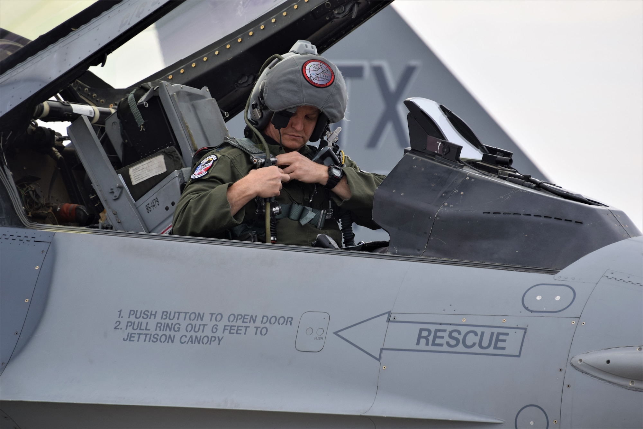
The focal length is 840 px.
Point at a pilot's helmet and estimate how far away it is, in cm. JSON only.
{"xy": [299, 89], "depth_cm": 233.9}
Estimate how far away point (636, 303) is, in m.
1.767
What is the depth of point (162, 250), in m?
1.995
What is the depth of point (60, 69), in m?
2.218
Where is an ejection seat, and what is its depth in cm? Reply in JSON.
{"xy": [148, 153], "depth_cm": 286.7}
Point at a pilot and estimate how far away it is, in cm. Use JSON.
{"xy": [292, 170], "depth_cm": 227.6}
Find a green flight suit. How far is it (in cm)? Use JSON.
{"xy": [236, 165], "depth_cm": 235.2}
